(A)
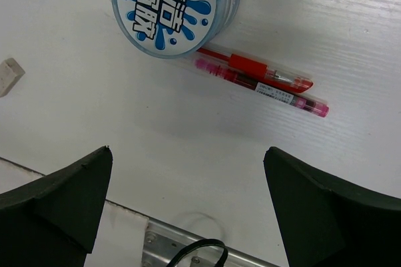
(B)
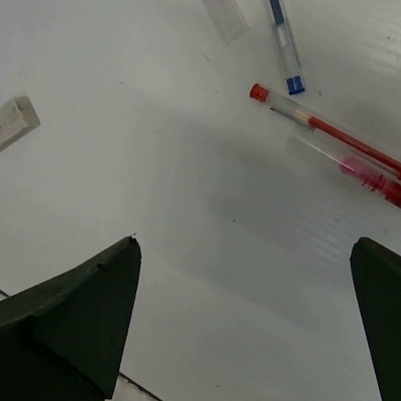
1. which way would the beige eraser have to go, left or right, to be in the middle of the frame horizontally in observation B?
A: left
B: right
B
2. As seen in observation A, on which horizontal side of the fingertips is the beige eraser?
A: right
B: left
B
